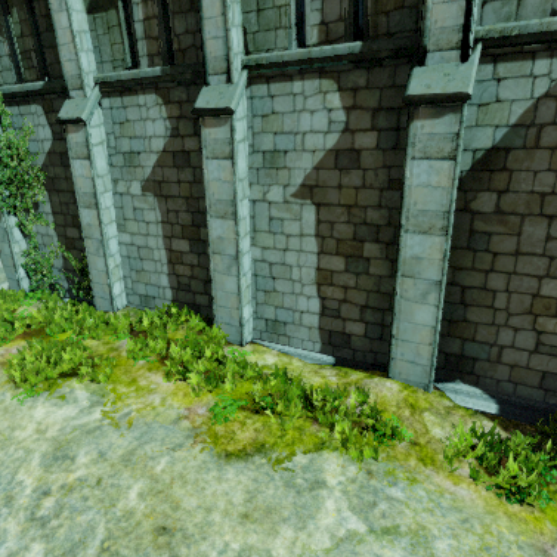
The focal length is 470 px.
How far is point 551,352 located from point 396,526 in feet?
13.1

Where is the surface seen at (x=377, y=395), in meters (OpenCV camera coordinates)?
(1.63, 2.03, 8.49)

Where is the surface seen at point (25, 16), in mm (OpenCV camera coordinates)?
(-5856, -6035, 10241)

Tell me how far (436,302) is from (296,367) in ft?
9.56

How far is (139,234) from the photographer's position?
1099 cm

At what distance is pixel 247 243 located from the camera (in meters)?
9.73

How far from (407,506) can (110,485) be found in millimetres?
4136

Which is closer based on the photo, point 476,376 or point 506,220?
point 506,220

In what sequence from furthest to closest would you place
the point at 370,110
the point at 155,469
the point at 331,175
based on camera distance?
the point at 331,175 → the point at 370,110 → the point at 155,469

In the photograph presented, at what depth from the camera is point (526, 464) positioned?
728 cm

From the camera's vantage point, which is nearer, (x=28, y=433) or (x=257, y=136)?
(x=28, y=433)

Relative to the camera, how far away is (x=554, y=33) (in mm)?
6902

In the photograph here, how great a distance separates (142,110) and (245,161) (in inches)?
108

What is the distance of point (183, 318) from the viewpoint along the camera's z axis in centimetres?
1052

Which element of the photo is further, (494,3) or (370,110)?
(370,110)

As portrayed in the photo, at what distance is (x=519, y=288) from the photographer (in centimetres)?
812

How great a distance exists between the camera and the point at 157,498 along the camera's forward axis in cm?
638

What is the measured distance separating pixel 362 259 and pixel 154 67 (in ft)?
18.7

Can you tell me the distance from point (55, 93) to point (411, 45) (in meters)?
7.95

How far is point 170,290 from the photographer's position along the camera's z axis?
11141 millimetres

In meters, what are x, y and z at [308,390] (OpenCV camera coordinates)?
(0.43, 1.91, 8.15)

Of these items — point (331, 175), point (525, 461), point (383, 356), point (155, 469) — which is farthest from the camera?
point (383, 356)

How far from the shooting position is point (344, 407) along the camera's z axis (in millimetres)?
7858
